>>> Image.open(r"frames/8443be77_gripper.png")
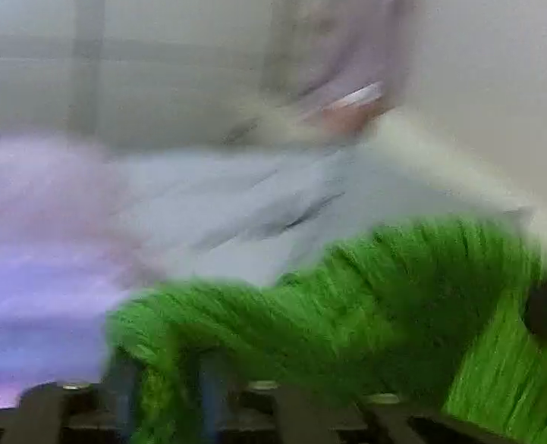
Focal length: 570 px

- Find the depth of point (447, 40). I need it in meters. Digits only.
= 1.49
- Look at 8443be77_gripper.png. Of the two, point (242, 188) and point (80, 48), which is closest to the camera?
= point (242, 188)
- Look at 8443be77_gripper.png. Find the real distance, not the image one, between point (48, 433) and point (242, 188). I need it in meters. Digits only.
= 1.23
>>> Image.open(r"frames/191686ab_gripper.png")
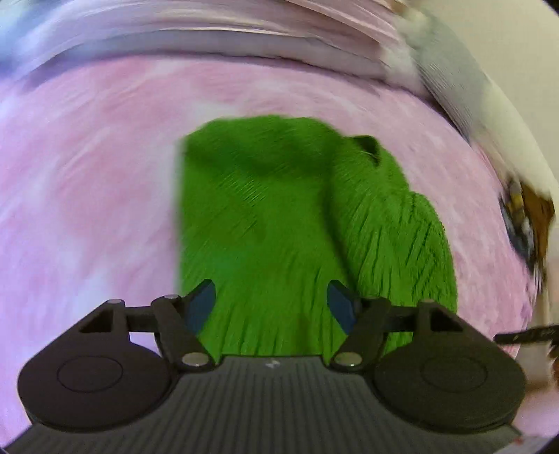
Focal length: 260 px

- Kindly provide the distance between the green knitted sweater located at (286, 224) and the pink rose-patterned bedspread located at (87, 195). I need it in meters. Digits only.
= 0.18
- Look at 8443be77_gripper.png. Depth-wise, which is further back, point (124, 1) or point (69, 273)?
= point (124, 1)
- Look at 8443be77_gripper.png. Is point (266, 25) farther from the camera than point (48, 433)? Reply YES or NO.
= YES
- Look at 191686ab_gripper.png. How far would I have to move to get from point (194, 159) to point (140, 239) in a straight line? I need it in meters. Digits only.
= 0.09
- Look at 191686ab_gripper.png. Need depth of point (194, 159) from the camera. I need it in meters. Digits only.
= 0.24
